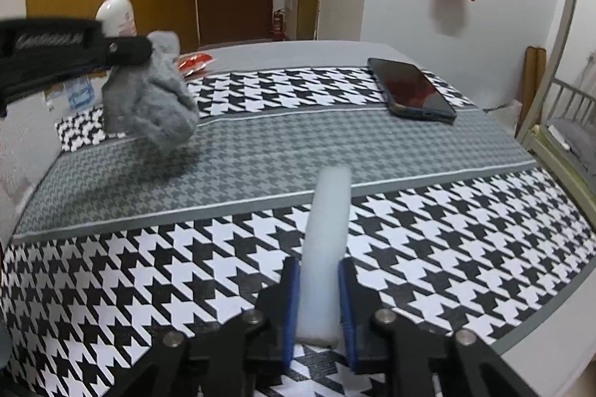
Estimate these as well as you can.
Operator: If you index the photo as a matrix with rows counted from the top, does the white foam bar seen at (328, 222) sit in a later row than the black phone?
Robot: yes
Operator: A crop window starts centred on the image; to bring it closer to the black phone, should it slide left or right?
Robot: right
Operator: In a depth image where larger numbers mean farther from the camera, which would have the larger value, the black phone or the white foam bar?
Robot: the black phone
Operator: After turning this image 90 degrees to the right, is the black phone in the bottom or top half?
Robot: bottom
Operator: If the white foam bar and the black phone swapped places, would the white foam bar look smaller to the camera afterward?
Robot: yes
